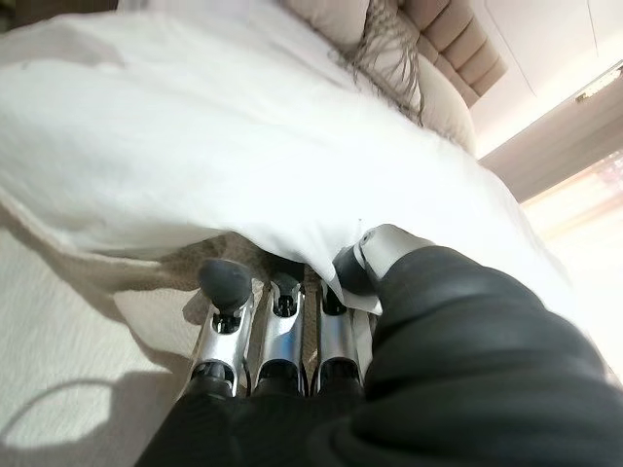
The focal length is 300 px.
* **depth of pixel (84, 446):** 17.6 cm
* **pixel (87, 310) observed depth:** 21.0 cm
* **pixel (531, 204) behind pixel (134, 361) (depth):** 253.0 cm
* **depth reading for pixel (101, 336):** 20.6 cm
